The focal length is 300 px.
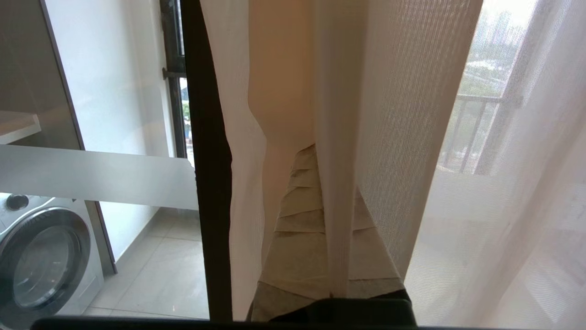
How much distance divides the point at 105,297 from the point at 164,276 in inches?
11.67

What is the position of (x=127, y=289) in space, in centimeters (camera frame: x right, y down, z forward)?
(-92.4, 64.5, 158.8)

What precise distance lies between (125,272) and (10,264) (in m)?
0.72

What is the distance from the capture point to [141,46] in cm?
163.7

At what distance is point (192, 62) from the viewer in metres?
0.30

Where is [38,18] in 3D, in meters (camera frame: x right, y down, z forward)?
(-0.982, -0.580, 1.089)

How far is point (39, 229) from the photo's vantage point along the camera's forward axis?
3.666ft

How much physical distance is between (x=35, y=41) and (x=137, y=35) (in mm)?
556

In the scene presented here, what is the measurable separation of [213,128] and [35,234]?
123.5 cm

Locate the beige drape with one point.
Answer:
[336, 184]

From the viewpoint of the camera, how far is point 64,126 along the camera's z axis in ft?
4.18

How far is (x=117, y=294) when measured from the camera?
156.2 cm

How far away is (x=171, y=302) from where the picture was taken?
154.4cm

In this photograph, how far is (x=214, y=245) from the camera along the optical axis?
37.3cm

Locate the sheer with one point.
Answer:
(480, 184)

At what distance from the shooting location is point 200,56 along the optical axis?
295 mm

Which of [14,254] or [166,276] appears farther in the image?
[166,276]
